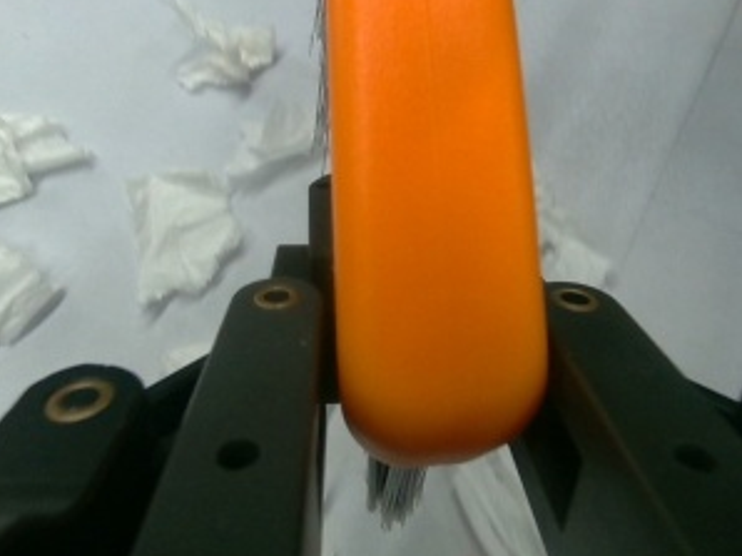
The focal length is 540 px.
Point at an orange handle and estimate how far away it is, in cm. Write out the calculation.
Pixel: (441, 305)
Opposite edges: (335, 219), (534, 211)
Size in pixels = √((534 - 335)² + (219 - 211)²) = 199 px
Actual size ≈ 2.7 cm
Distance from the camera = focal length · actual size / size in pixels = 540 · 2.7 / 199 = 7.3 cm
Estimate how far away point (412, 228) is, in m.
0.07
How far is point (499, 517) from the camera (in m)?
0.15
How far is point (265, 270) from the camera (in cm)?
19.5
